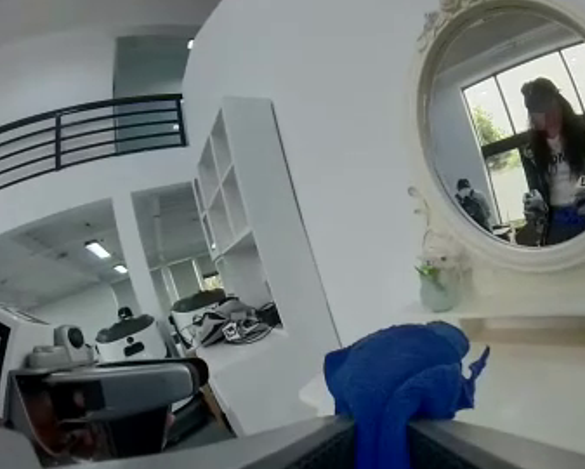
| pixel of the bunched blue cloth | (x=386, y=416) |
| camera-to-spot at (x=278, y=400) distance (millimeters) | 1037 |
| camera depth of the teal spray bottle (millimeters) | no teal spray bottle in view |
